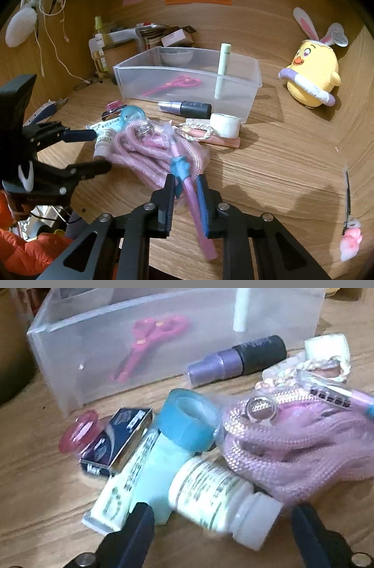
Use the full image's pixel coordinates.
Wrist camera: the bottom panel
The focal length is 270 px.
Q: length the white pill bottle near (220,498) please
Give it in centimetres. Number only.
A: 4.9
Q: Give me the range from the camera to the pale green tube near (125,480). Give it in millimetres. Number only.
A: 133
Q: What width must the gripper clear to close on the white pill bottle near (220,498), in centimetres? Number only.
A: 2.8
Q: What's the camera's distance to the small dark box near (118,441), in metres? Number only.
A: 0.140
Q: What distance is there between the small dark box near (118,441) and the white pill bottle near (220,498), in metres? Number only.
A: 0.068
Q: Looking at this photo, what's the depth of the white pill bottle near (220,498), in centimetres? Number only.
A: 11.2
